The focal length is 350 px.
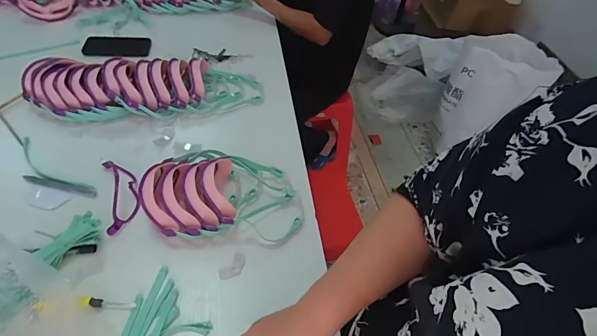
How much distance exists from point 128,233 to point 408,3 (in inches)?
100.90

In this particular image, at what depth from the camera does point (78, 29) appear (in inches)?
37.39

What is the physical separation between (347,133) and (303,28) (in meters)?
0.509

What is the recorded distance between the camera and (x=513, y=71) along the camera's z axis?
144.8 cm

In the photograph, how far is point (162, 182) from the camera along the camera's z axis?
1.972 ft

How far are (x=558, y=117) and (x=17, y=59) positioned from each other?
1.083 meters

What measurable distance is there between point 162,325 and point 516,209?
477mm

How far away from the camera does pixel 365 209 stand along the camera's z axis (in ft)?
5.251

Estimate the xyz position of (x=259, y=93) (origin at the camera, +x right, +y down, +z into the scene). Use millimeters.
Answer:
(-93, -179, 842)

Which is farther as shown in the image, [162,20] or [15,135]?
[162,20]

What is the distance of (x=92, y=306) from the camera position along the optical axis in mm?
502

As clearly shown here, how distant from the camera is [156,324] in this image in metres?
0.499

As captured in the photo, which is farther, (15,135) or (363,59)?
(363,59)

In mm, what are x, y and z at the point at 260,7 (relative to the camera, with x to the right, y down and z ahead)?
(-116, -494, 1081)

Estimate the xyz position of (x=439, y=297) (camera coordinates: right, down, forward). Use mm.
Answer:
(104, 96, 259)

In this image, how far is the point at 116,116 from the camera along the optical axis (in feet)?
2.445

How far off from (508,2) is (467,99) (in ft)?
2.841

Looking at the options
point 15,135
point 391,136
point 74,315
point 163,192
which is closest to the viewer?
point 74,315

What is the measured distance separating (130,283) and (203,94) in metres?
0.428

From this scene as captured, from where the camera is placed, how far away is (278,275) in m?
0.563

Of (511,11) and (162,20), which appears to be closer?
(162,20)

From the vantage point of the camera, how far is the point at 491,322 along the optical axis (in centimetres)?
21.0

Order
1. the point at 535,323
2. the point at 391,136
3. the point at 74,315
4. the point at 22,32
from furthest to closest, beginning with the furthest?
1. the point at 391,136
2. the point at 22,32
3. the point at 74,315
4. the point at 535,323
